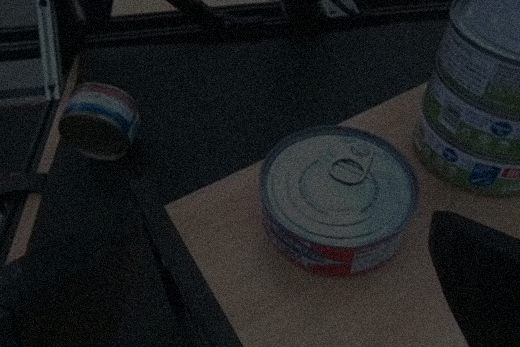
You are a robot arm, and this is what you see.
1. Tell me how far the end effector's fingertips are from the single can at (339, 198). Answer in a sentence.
Distance is 132 mm.
